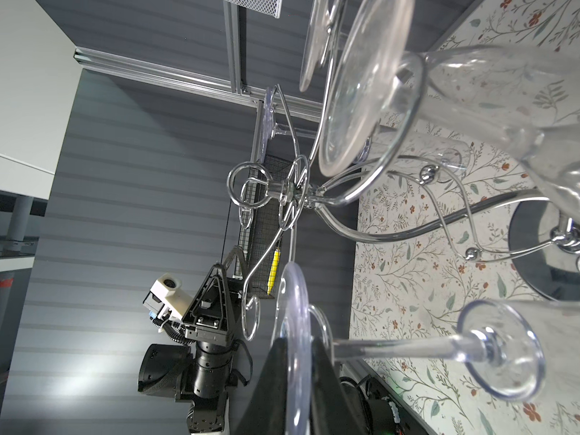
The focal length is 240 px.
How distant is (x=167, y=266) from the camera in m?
0.77

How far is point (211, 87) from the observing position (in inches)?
32.16

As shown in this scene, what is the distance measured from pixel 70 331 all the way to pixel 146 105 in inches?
26.00

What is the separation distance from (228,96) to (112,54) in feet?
1.16

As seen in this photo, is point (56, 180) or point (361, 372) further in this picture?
point (56, 180)

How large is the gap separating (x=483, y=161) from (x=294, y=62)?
1.763 ft

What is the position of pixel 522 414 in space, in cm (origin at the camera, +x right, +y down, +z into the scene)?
(28.4, 22.4, 29.0)

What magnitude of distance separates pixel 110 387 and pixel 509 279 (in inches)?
38.11

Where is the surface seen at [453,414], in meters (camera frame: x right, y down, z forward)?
(0.260, 0.292, 0.383)

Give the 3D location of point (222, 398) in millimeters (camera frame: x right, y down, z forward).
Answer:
(-108, 275, 405)

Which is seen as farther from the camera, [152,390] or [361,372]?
[361,372]

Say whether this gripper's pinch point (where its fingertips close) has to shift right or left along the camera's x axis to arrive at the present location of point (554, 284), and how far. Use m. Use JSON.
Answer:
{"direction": "right", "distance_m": 0.294}

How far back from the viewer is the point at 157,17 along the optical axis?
602 millimetres

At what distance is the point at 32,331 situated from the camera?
69.5cm

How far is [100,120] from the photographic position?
2.526 feet

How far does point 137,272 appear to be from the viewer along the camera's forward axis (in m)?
0.75

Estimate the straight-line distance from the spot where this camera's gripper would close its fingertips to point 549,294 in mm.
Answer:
340

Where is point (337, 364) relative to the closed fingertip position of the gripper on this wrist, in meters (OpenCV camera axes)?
(0.159, 0.415, 0.728)

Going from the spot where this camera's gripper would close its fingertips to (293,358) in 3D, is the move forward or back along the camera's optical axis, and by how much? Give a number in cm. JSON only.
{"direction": "back", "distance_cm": 1.7}

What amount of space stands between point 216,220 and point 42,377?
0.60 m

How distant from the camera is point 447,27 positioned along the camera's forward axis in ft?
1.69

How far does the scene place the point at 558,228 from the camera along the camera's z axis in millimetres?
266

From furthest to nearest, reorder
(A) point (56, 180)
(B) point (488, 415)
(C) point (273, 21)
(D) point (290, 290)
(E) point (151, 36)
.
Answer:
(A) point (56, 180)
(E) point (151, 36)
(C) point (273, 21)
(B) point (488, 415)
(D) point (290, 290)

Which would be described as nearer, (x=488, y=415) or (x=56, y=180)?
(x=488, y=415)

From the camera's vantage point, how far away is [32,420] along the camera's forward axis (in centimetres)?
68.1

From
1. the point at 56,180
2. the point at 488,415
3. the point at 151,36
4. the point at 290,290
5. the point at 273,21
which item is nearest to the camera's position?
the point at 290,290

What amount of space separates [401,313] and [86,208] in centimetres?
90.0
